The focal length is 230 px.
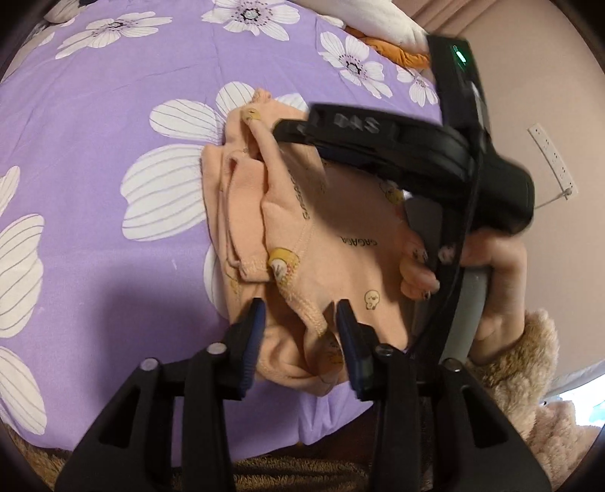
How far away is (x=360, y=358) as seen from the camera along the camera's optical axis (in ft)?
0.246

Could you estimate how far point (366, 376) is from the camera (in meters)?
0.069

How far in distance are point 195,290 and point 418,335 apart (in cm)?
13.4

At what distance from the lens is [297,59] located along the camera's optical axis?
1.085ft

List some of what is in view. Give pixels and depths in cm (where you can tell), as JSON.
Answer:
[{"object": "wall socket", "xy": [552, 155]}, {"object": "small peach garment", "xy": [333, 226], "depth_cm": 14.8}, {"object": "purple flowered bedspread", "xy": [94, 113]}]

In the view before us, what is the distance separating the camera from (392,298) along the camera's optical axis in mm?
145

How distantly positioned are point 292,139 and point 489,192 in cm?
11.6

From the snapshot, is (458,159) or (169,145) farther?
(169,145)

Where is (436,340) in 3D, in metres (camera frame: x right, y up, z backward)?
(0.076, -0.053, -0.110)

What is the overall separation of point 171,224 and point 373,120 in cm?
13.1

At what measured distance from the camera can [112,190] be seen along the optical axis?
119 mm

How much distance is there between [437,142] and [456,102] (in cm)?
3.8

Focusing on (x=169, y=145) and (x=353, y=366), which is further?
(x=169, y=145)

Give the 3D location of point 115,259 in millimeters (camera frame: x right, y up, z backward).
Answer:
(-114, -7, -107)

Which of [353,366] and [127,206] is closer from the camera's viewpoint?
[353,366]

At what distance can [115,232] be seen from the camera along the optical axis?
0.368 ft

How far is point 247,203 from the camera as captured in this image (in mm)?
130

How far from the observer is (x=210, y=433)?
0.042 metres
